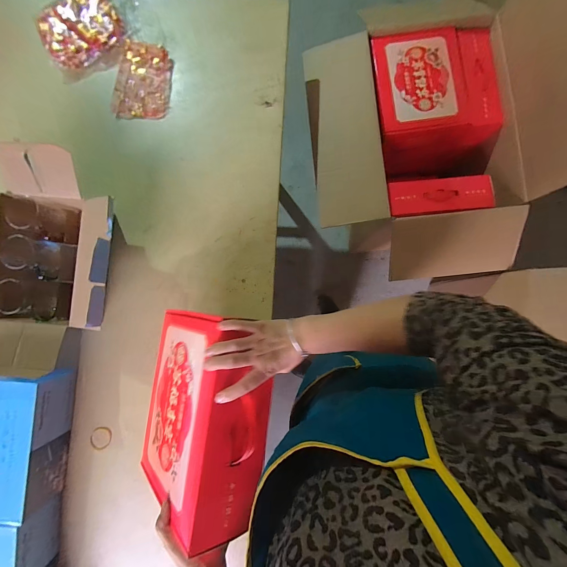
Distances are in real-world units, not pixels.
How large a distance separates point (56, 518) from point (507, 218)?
149.8 cm

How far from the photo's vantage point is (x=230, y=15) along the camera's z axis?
762mm

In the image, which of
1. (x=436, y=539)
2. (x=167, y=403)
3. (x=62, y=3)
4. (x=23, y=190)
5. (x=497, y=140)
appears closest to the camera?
(x=436, y=539)

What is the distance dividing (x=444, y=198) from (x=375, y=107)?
1.193 ft

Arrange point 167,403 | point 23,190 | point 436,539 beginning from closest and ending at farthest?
point 436,539 < point 167,403 < point 23,190

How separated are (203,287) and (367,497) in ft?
1.99

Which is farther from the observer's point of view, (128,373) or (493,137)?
(493,137)

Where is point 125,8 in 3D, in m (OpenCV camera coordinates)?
(-0.441, -0.765, 0.759)

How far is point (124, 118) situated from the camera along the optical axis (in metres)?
0.75

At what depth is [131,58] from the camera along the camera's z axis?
735 millimetres

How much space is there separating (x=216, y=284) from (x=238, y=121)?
45.5 centimetres

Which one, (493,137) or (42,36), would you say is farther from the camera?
(493,137)

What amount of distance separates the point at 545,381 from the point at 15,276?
93.4cm

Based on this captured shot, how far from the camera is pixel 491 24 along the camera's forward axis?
908 mm

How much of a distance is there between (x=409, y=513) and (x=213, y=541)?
0.36 metres

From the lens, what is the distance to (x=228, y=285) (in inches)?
28.63

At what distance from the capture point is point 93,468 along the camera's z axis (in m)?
0.69

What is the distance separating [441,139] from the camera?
0.92 metres

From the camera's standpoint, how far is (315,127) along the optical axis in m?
0.91

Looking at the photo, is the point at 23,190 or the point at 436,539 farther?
the point at 23,190

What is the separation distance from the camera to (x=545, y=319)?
0.84 meters

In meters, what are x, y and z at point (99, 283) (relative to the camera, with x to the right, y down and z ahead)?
(-0.389, 0.000, 0.577)

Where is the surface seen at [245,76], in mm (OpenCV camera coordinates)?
(-108, -580, 764)
